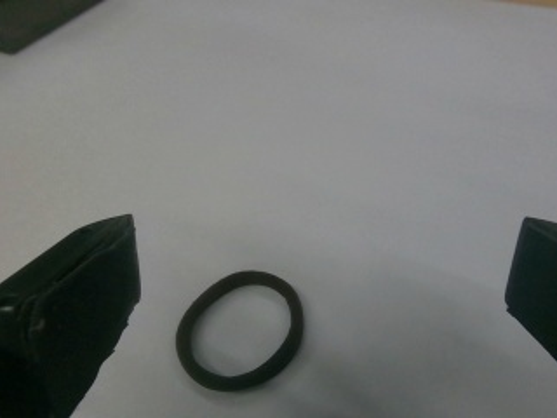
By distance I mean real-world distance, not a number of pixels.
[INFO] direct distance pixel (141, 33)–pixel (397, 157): 0.240 meters
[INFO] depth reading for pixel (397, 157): 0.211 meters
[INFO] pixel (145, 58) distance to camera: 0.291 meters
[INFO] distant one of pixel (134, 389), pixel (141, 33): pixel (141, 33)
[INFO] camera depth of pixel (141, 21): 0.329 meters
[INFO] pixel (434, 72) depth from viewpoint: 0.261 meters
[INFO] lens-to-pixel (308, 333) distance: 0.151 meters
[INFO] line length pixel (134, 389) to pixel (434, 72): 0.259 meters
